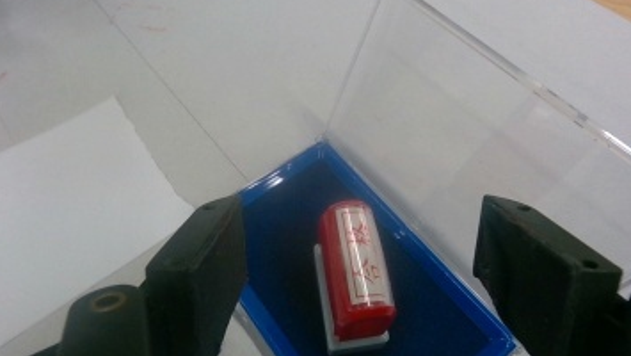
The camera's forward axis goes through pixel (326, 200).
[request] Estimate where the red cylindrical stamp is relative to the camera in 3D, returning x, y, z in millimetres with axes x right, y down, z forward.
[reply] (12, 30, 133)
